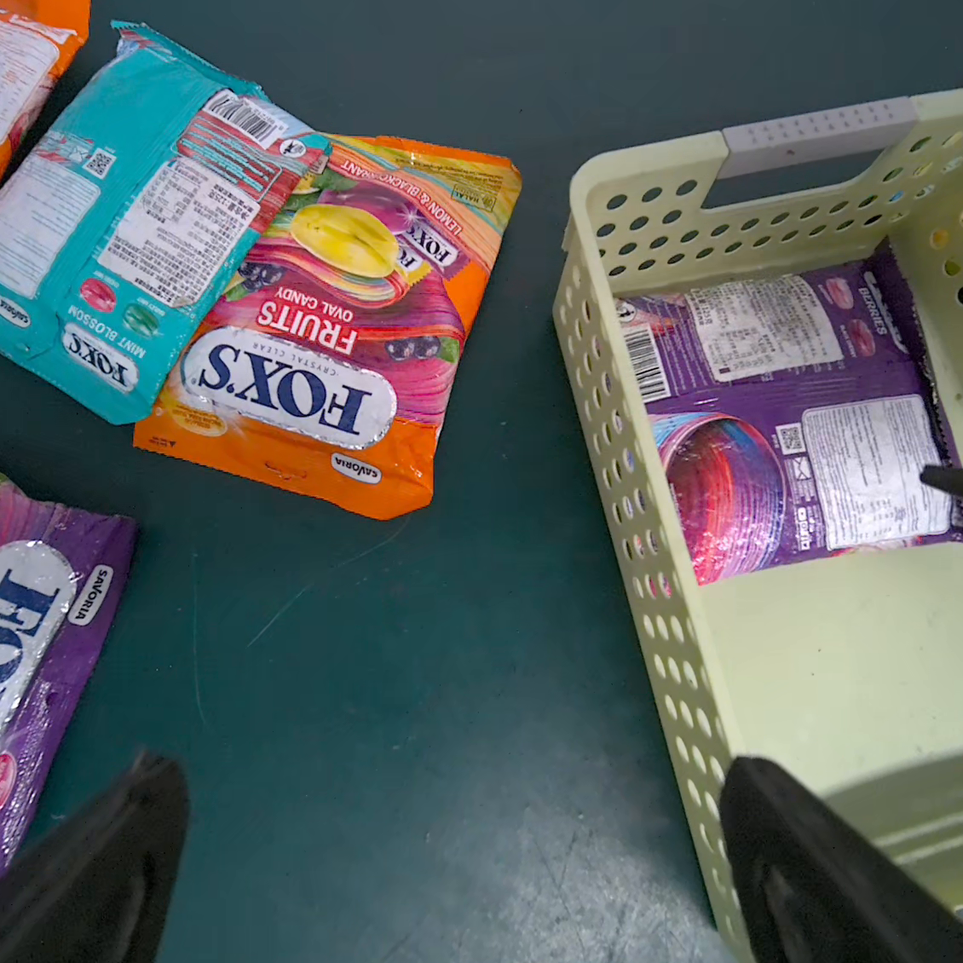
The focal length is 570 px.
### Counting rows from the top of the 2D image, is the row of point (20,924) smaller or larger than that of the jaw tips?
larger

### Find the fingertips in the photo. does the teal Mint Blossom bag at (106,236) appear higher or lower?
higher

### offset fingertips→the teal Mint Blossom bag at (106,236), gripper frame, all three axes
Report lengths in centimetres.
15.5 to the left, then 5.8 up, then 20.9 forward

